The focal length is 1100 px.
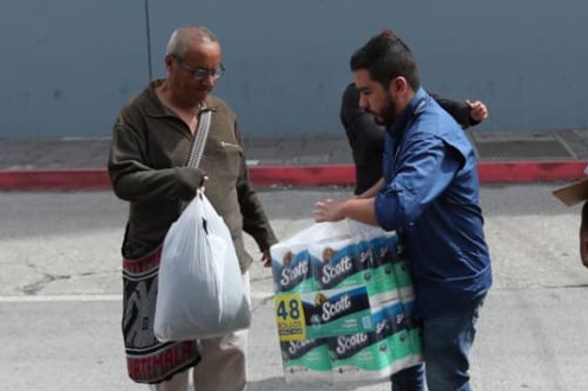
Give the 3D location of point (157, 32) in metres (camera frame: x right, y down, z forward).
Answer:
(-1.67, -2.01, 13.72)

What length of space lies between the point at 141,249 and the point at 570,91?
10.1m

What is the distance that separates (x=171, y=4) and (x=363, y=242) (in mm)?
10362

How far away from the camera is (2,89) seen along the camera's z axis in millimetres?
14032

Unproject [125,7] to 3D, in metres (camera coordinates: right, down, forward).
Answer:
(-2.05, -2.30, 13.66)

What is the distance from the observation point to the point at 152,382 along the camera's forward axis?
441 cm

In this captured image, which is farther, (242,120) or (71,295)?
(242,120)

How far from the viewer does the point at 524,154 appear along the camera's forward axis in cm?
1193

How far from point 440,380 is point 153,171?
130cm

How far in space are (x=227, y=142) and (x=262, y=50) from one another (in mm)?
9338

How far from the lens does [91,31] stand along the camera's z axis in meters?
13.8

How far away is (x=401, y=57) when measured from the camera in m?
3.69

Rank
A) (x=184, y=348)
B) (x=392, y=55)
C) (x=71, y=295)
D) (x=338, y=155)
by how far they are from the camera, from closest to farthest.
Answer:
(x=392, y=55)
(x=184, y=348)
(x=71, y=295)
(x=338, y=155)

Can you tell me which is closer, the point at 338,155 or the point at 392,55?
the point at 392,55

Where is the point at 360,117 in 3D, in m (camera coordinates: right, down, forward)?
(0.34, -0.39, 5.49)

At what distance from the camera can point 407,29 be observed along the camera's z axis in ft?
44.0

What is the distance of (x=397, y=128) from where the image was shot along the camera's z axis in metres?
3.76

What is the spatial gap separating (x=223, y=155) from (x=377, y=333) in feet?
3.49

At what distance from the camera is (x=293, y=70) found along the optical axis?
13633 millimetres

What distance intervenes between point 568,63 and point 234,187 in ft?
31.9

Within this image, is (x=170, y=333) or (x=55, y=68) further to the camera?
(x=55, y=68)

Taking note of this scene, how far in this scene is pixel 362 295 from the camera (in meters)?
3.71

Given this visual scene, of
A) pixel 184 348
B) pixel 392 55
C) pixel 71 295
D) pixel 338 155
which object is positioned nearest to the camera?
pixel 392 55
